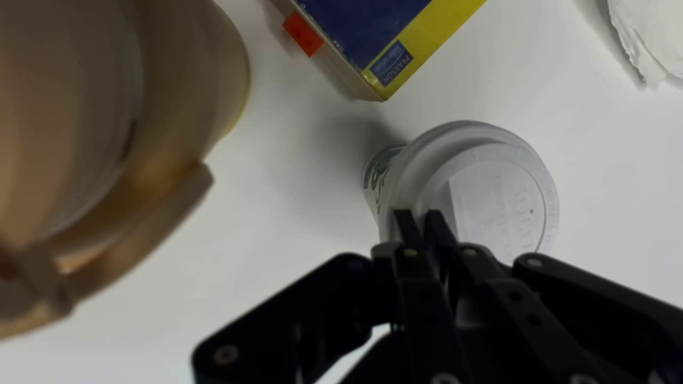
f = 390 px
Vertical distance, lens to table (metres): 0.289
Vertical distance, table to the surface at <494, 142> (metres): 0.137
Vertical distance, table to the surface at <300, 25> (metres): 0.035
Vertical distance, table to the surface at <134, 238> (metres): 0.216
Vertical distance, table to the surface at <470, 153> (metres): 0.138
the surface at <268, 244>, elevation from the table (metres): 0.000
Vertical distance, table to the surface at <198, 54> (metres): 0.195
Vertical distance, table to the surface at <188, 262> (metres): 0.000
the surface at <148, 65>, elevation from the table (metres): 0.210
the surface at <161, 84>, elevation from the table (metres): 0.207
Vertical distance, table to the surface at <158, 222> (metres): 0.213
